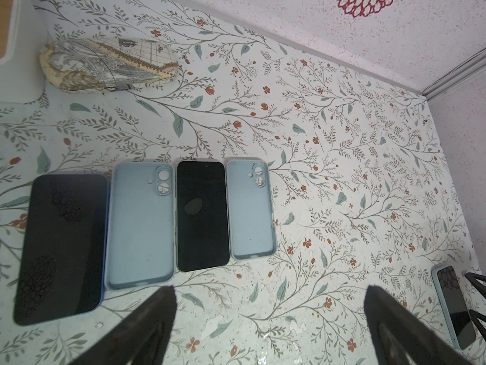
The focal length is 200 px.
Depth reading at the dark phone located at 201,192 (centimeters)?
30.2 centimetres
check: width of the dark phone located at 201,192 < 5 centimetres? Return a boolean.
false
Any idea how far the dark phone located at 201,192 is from the patterned pouch located at 84,66 (centimeters)?
21.0 centimetres
How far off is the patterned pouch from whoever took this picture (centimeters)?
26.3 centimetres
